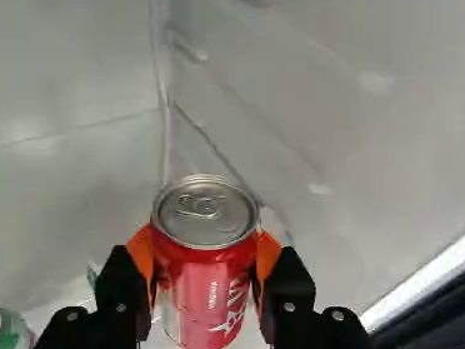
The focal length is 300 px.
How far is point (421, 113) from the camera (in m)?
0.148
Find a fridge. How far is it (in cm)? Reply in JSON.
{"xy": [359, 46], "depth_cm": 16.2}
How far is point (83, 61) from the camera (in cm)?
34.4
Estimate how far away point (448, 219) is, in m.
0.155
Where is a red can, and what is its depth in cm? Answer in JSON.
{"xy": [203, 215], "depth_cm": 14.5}
